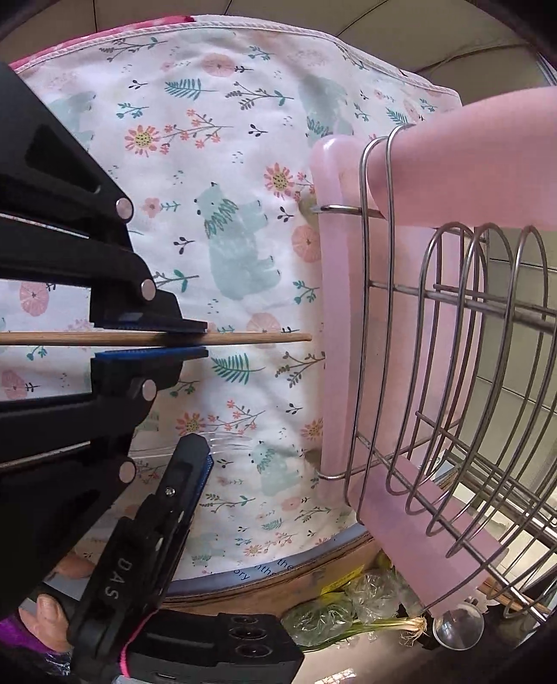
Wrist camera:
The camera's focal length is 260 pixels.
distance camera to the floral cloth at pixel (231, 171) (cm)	12
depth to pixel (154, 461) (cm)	16
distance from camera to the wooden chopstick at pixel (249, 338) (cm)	14
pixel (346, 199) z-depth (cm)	12
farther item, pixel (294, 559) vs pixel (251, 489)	pixel (294, 559)
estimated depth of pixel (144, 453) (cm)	15
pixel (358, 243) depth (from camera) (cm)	12
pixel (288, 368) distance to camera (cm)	17
